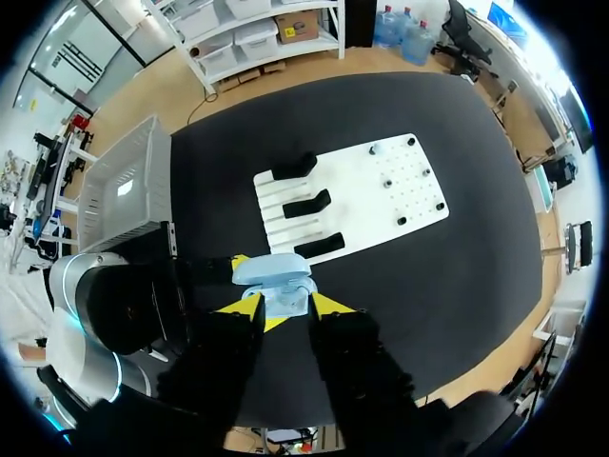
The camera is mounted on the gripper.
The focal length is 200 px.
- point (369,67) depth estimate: 119 cm
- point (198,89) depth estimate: 141 cm
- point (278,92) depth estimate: 35 cm
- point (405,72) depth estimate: 32 cm
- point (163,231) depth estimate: 15 cm
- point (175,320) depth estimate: 14 cm
